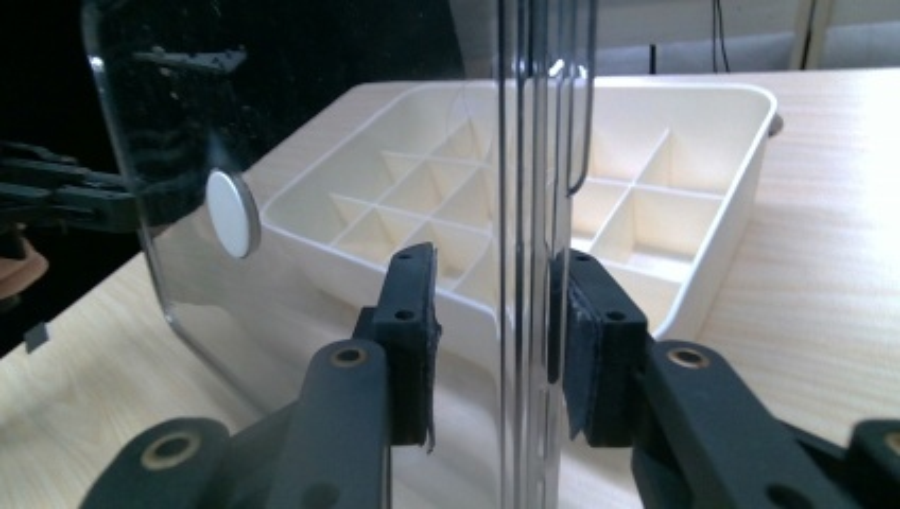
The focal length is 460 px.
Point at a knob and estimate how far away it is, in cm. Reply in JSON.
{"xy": [232, 215], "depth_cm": 21.2}
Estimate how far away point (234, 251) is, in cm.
22.0
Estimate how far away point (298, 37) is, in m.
0.165
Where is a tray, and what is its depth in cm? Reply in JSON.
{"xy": [701, 117], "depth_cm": 28.3}
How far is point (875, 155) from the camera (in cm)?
29.2
